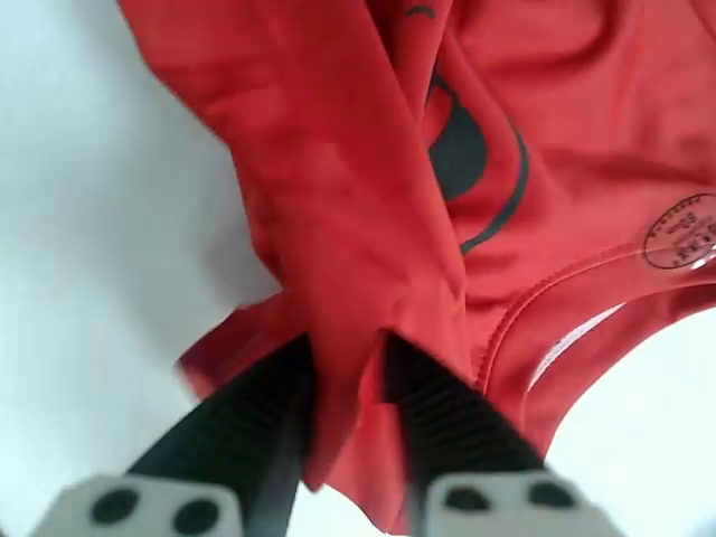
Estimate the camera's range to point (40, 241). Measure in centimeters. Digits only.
18.4
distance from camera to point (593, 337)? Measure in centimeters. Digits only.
20.2
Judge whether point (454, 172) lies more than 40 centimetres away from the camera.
nope
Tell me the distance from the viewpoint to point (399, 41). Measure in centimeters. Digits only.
15.5
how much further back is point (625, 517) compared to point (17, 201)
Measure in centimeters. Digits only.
4.8
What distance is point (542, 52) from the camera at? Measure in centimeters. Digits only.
17.1
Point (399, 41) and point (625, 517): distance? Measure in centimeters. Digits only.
22.4
